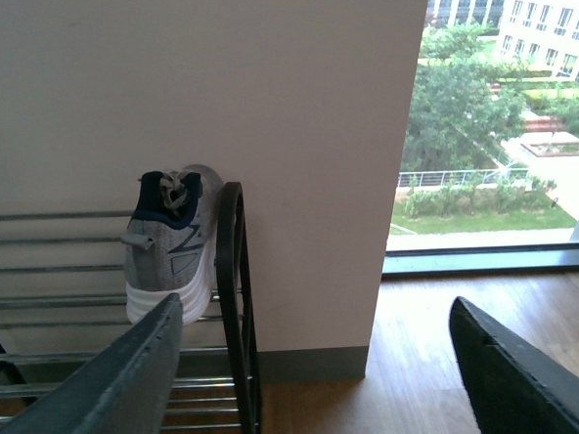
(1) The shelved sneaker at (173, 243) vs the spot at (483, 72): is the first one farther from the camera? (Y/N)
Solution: N
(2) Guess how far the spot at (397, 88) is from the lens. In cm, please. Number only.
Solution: 50.5
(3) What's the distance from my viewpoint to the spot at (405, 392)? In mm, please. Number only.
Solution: 863
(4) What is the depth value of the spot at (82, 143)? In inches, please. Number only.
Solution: 20.4
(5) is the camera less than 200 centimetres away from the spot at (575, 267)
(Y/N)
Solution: Y
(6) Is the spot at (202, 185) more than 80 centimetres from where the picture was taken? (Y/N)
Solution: N
